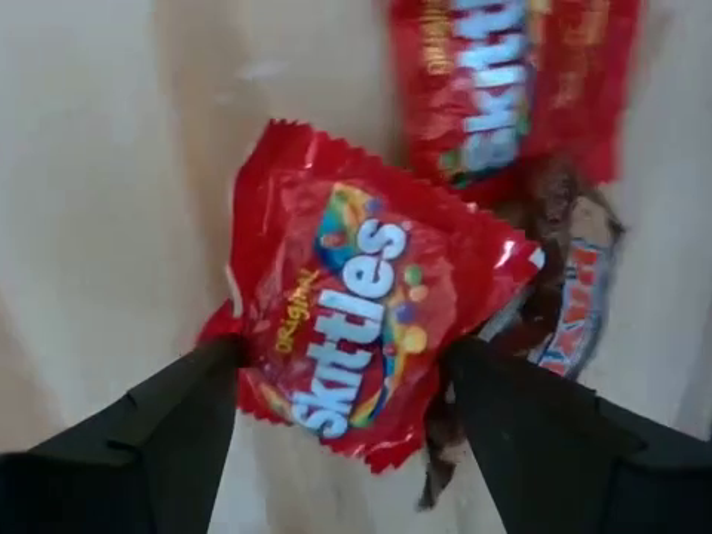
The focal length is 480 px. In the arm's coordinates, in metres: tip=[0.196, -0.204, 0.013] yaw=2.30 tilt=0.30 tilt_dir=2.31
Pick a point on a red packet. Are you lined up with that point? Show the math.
Red packet: at (377, 267)
Going straight down, the gripper lands at: (348, 355)
Error right in the picture ≈ 0.002 m
Error up in the picture ≈ 0.023 m
Picture right, in the arm's axes = (cos(yaw), sin(yaw)) = (cos(2.30), sin(2.30)) = (-0.666, 0.746)
Picture up, in the arm's axes = (-sin(yaw), cos(yaw)) = (-0.746, -0.666)
Move = error right × picture right + error up × picture up = 0.002 × (-0.666, 0.746) + 0.023 × (-0.746, -0.666) = (-0.018, -0.014) m
New position = tip + move = (0.196, -0.204) + (-0.018, -0.014) = (0.178, -0.218) m
Length of the move = √((-0.018)² + (-0.014)²) = 0.023 m
Lined up (within 0.02 m)? 0.023 ≥ 0.02, so no
